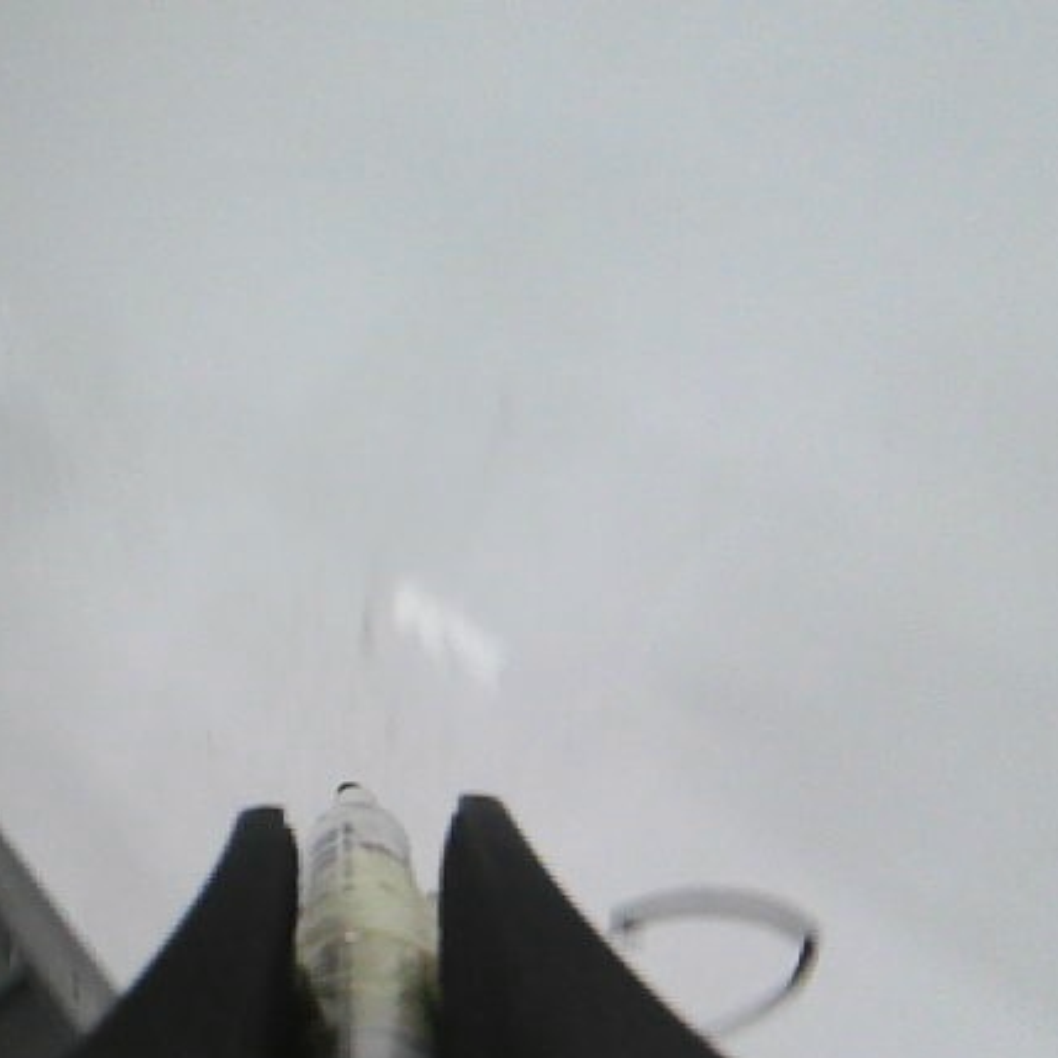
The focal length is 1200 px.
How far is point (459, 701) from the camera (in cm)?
34.8
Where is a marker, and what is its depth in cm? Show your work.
Location: (358, 963)
Edges: (308, 986), (436, 980)
Span in the image = √((436 − 308)² + (986 − 980)²) = 128 px
True span ≈ 1.0 cm
Depth = focal length × true span ÷ span in the image = 1200 × 1.0 ÷ 128 = 9.4 cm
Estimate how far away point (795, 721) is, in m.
0.285
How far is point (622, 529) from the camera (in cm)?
32.2
